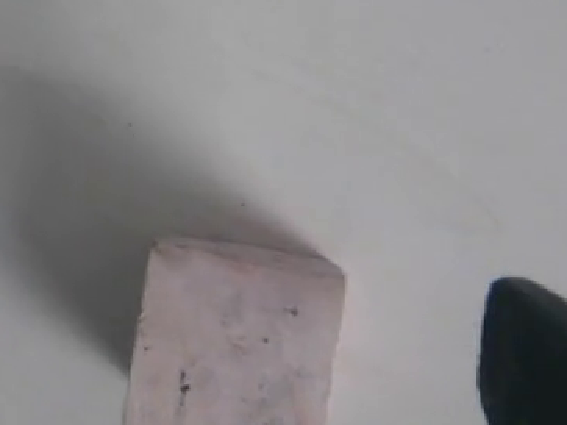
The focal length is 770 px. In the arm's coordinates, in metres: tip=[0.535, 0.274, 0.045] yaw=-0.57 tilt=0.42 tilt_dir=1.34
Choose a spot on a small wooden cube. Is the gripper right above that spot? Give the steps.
Small wooden cube: pixel (238, 332)
Spot straight below the gripper: (211, 300)
Gap right in the picture ~ 0.005 m
Gap up in the picture ~ -0.006 m
Picture right, in the arm's axes = (cos(yaw), sin(yaw)) = (cos(-0.57), sin(-0.57)) = (0.842, -0.540)
Picture up, in the arm's axes = (-sin(yaw), cos(yaw)) = (0.540, 0.842)
Move = gap right * picture right + gap up * picture up = 0.005 * (0.842, -0.540) + (-0.006) * (0.540, 0.842) = (0.001, -0.008) m
Goal = tip + move = (0.535, 0.274) + (0.001, -0.008) = (0.536, 0.266) m
Length of the move = sqrt(0.001**2 + (-0.008)**2) = 0.008 m
Lined up (within 0.02 m)? 0.008 < 0.02, so yes
